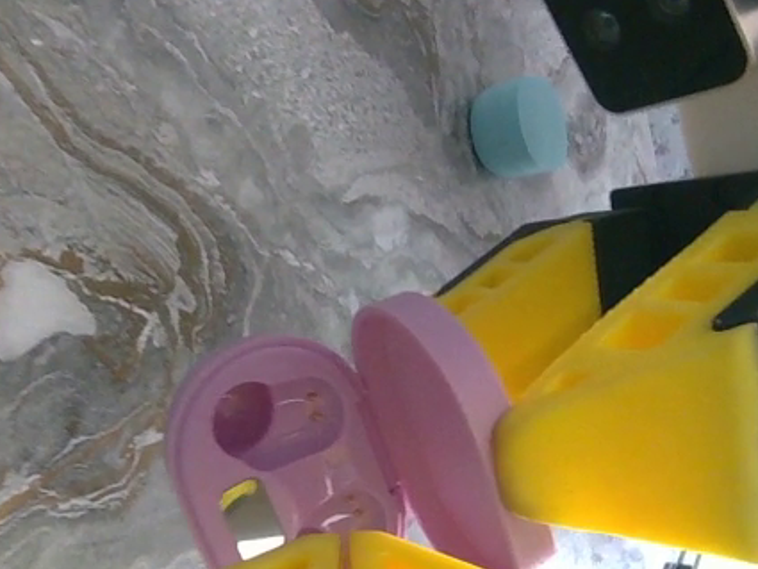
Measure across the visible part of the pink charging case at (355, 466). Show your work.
Physical size: about 5.3 cm
Opposite edges: (187, 516), (495, 425)
Apparent size = sqrt((495 - 187)^2 + (516 - 425)^2) = 321 px
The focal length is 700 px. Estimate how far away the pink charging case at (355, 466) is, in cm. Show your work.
Distance = focal length * physical size / apparent size = 700 * 5.3 / 321 = 11.6 cm
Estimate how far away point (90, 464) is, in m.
0.139
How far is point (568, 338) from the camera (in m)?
0.156
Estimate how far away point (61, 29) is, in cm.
14.4
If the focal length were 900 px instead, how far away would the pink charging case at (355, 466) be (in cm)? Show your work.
Distance = focal length * physical size / apparent size = 900 * 5.3 / 321 = 14.9 cm
